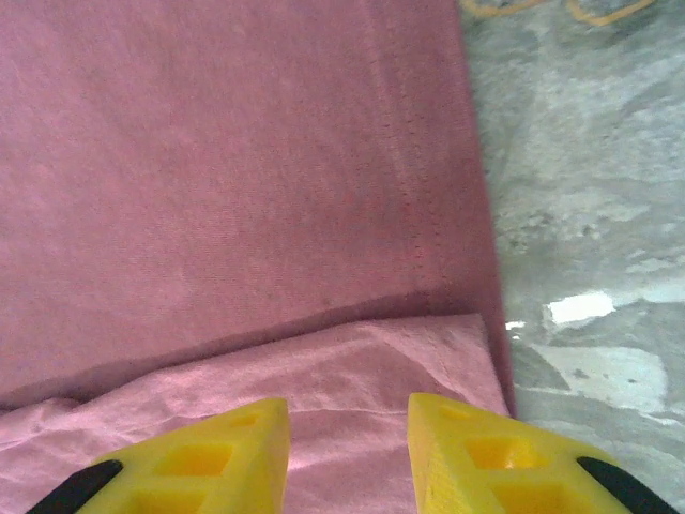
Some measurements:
Query: Point 46,95 is how far from the camera?
Result: 12.9 centimetres
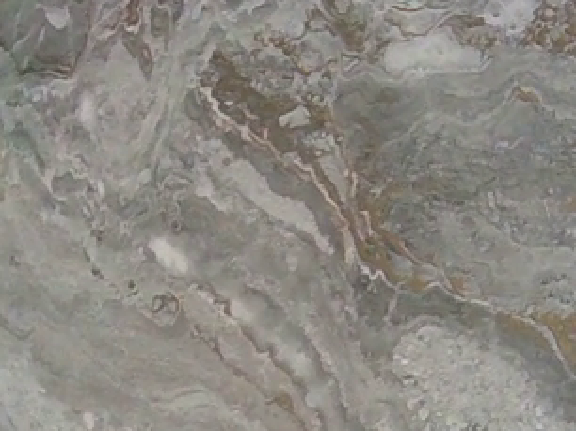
Query: Point 87,285 is how far from the camera?
Result: 39.9 centimetres
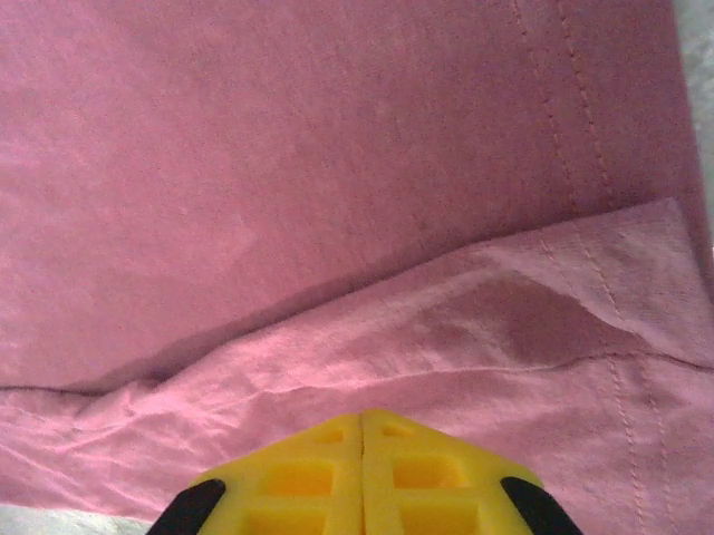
Query: Point 108,420 is how far from the camera?
Result: 20.1 centimetres
